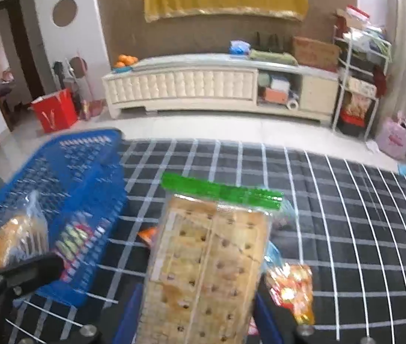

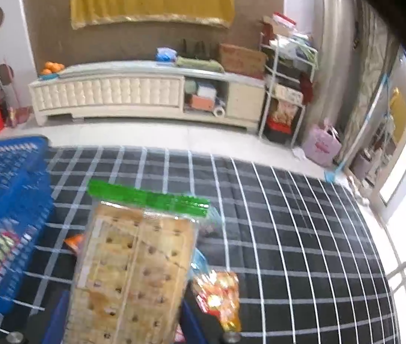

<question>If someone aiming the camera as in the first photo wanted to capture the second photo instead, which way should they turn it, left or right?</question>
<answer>Right</answer>
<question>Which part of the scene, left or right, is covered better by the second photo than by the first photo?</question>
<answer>Right</answer>
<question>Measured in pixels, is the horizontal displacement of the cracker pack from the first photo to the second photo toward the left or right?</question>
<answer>Left</answer>
